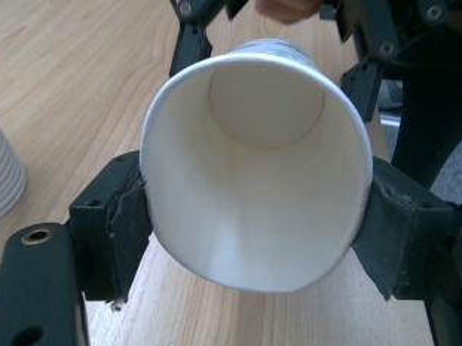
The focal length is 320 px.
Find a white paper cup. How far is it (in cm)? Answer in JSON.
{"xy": [257, 156], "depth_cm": 14.4}
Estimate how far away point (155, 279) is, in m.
0.18
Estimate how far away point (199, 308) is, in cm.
17.3
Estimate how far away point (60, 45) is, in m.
0.34
